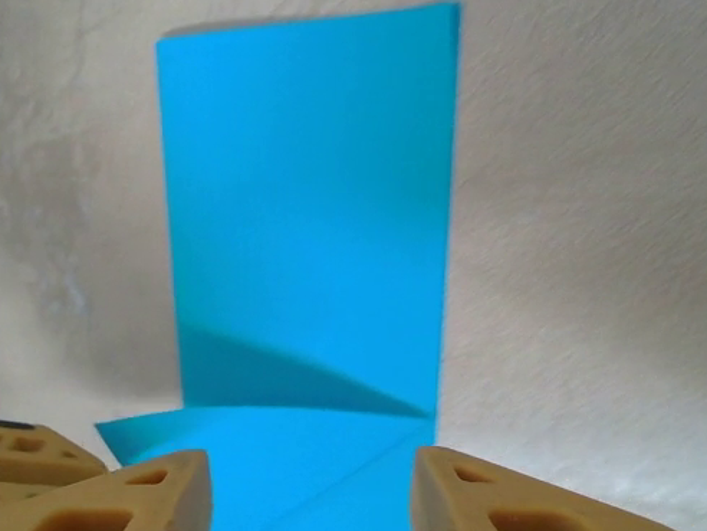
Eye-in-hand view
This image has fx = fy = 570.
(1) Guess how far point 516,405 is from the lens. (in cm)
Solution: 13.1 cm.
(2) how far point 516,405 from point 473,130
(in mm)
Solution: 62 mm.
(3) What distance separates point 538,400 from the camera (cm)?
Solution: 12.8 cm.
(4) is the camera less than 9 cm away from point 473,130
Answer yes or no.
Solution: No.
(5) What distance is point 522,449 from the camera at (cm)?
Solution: 13.2 cm.
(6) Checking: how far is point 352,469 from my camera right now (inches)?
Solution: 6.4 in.
